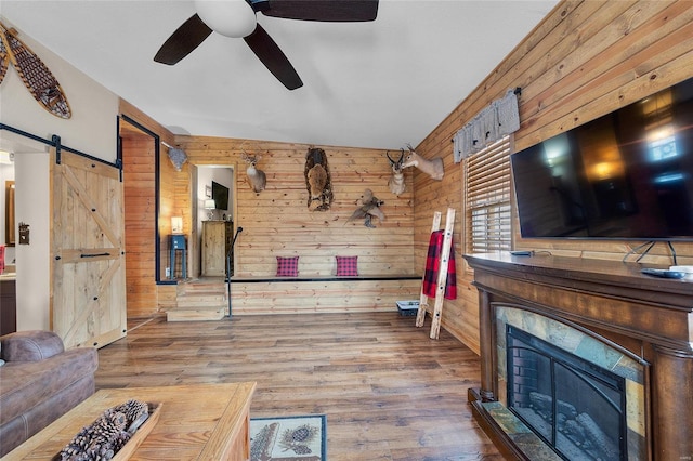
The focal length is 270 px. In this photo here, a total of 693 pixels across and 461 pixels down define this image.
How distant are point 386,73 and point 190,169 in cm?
400

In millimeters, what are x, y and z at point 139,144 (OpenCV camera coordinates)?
(-3475, -1443, 4582)

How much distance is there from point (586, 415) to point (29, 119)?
465cm

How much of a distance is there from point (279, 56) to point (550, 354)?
269 cm

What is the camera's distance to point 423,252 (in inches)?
187

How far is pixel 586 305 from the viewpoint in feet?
3.79

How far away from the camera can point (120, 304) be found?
351 centimetres

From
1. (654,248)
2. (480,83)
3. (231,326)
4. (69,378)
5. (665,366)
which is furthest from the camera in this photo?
(231,326)

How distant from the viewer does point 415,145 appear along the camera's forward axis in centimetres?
480

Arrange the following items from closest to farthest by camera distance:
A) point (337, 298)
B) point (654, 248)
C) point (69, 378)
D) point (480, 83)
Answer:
1. point (654, 248)
2. point (69, 378)
3. point (480, 83)
4. point (337, 298)

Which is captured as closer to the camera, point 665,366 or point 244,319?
point 665,366

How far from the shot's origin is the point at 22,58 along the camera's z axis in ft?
7.92

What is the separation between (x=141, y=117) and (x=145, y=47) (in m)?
1.85

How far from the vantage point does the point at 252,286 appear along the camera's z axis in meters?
4.53

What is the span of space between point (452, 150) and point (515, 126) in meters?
1.25

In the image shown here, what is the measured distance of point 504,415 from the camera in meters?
1.75

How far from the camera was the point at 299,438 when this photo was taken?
171 centimetres

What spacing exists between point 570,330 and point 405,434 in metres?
1.16

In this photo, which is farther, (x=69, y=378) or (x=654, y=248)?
(x=69, y=378)

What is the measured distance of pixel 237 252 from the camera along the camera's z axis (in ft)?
16.4

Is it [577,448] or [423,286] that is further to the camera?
[423,286]

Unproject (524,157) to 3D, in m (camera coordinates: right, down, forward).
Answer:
(1.17, -0.48, 1.80)

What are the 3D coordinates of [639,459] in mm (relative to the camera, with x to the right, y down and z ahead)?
(1134, 887, 1059)
